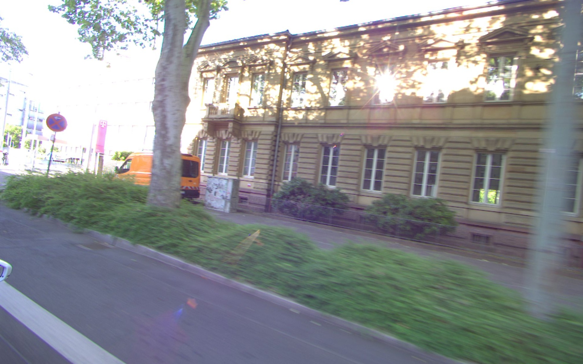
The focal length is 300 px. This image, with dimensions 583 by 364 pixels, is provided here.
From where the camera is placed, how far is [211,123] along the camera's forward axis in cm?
1989

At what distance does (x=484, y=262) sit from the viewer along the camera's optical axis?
9.35 metres

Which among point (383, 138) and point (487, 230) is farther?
point (383, 138)

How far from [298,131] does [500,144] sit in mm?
9907

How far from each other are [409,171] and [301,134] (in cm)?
636

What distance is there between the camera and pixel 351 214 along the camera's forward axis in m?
15.6

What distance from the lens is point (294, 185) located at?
1388 centimetres

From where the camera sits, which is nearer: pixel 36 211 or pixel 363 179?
pixel 36 211

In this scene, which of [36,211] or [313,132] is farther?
[313,132]

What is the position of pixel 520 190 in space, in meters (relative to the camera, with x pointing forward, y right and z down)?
(12.24, 9.30, 0.00)

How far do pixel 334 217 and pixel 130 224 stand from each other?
37.4 feet

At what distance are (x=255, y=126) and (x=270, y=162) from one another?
2438 millimetres

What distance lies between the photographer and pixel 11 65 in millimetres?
38953

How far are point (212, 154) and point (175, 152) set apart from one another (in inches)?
540

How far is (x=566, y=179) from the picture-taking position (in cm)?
325

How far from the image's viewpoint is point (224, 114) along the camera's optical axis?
19.0 m

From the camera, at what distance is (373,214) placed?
1253 centimetres

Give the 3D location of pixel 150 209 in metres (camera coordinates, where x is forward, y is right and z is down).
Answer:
(6.35, -3.02, 0.40)

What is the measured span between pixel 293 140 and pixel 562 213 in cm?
1508

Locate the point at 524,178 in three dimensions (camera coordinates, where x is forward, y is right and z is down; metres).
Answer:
(12.21, 9.45, -0.46)

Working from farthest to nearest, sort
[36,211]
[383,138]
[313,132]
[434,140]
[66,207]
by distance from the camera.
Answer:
1. [313,132]
2. [383,138]
3. [434,140]
4. [36,211]
5. [66,207]

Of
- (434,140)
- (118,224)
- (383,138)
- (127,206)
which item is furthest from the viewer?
(383,138)

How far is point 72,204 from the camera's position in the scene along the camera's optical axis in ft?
24.3
